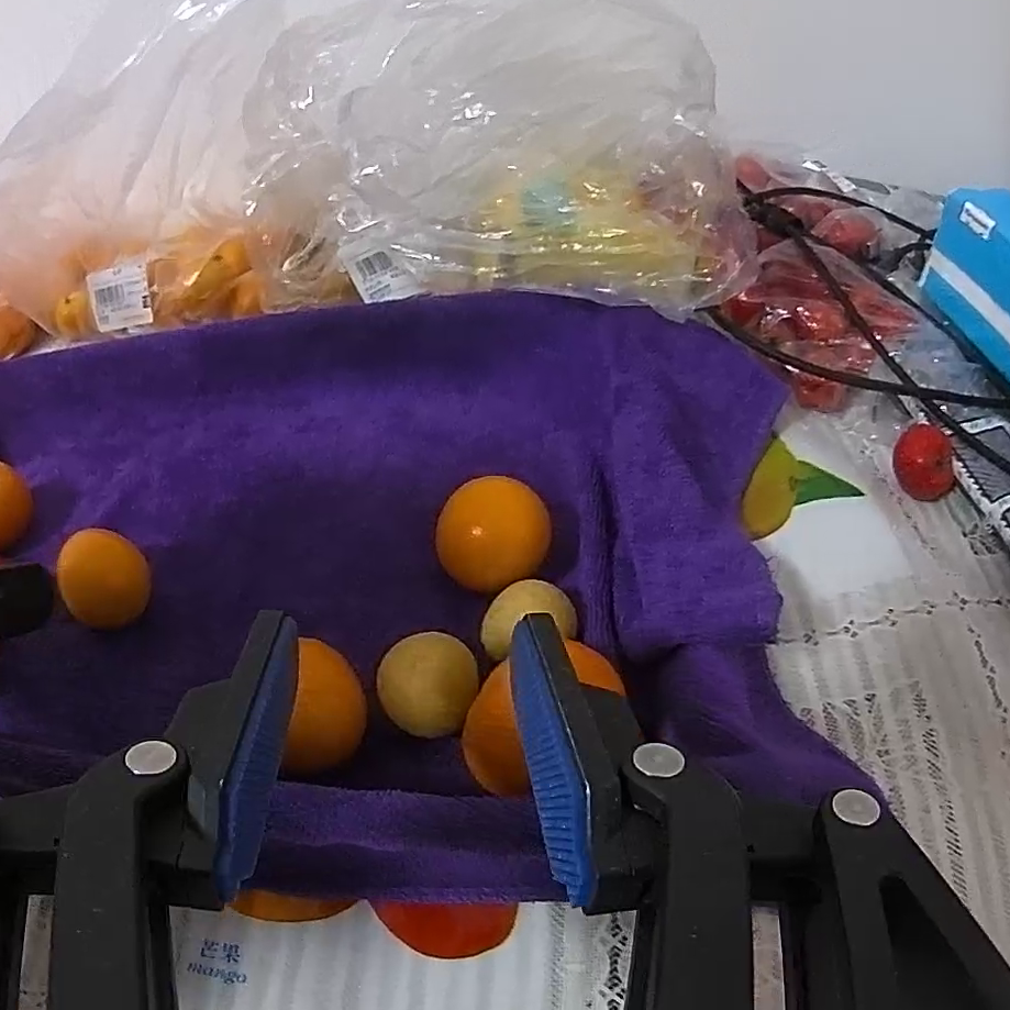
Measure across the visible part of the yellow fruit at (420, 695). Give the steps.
Real span ≈ 2.7 cm
Edges: (403, 731), (449, 634)
Span in the image = √((449 − 403)² + (731 − 634)²) = 107 px
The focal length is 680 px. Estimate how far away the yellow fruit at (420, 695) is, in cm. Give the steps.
Distance from the camera = focal length × real span / span in the image = 680 × 2.7 / 107 = 17.2 cm
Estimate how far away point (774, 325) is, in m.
0.243
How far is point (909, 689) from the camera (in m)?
0.148
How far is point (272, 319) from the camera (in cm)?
28.7
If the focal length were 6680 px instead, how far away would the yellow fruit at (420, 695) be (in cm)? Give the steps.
Distance from the camera = focal length × real span / span in the image = 6680 × 2.7 / 107 = 168.6 cm
